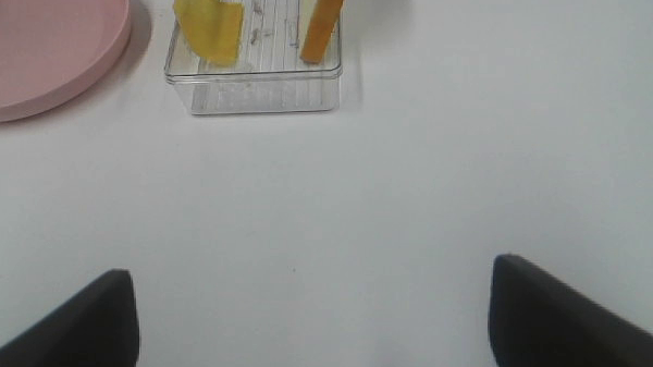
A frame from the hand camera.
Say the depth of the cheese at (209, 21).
486 mm
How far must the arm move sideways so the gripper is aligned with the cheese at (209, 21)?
77 mm left
